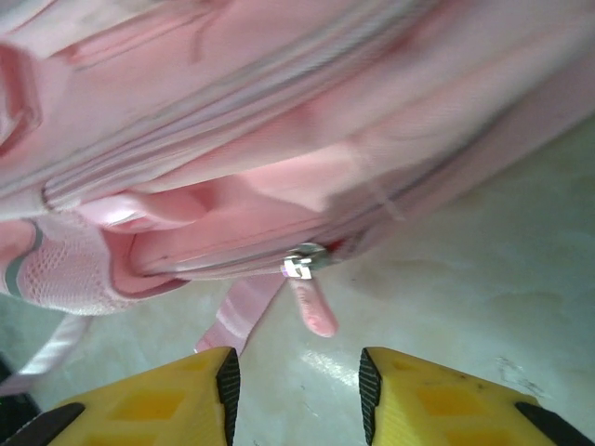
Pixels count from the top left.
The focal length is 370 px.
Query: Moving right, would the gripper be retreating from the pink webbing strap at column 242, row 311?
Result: Yep
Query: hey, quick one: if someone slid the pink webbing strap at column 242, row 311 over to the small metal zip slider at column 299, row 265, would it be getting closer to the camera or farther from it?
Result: Closer
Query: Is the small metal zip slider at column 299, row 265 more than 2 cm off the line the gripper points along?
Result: Nope
